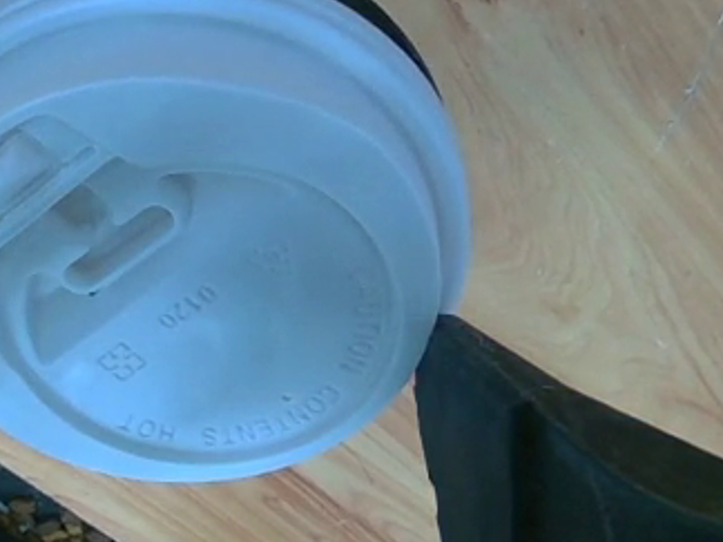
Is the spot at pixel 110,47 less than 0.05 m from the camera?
no
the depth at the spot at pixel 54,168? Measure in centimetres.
11.6 cm or so.
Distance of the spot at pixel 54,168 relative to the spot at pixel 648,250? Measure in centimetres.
Approximately 21.3 cm.
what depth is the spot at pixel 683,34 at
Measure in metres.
That's 0.252 m.
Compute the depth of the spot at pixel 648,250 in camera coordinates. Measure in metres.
Around 0.292 m.
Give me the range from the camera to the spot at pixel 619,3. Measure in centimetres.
That's 24.3 cm.
